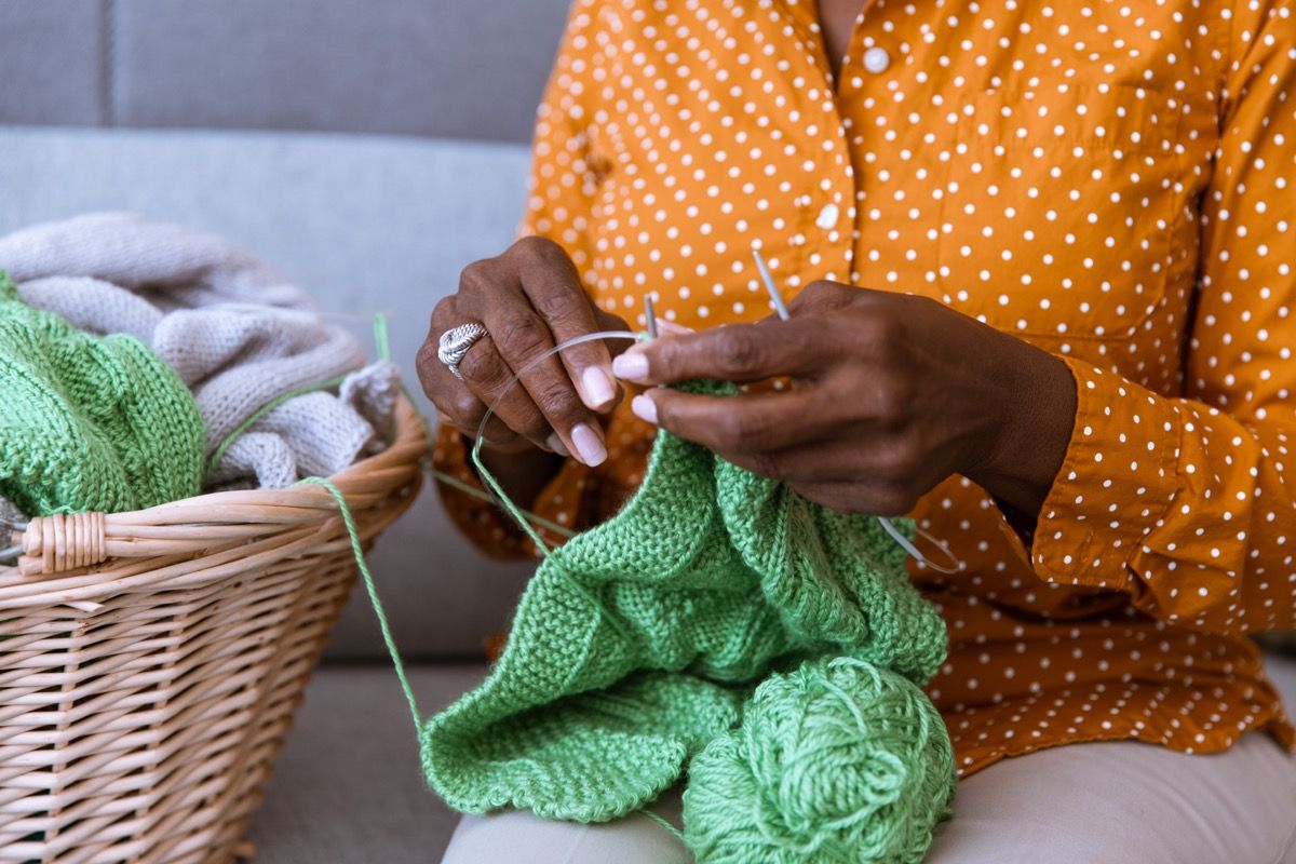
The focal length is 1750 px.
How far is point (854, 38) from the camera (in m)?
0.777
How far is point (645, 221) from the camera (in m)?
0.798
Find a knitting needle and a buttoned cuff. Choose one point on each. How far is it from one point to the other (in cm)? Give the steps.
Knitting needle: at (881, 520), depth ≈ 67.2 cm
Buttoned cuff: at (1103, 485), depth ≈ 66.7 cm
Gap in the image plane ≈ 8.5 cm
Depth gap = 67.2 - 66.7 = 0.5 cm
Total distance = √(gap in the image plane² + depth gap²) = √(8.5² + 0.5²) = 8.5 cm
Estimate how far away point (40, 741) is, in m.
0.648
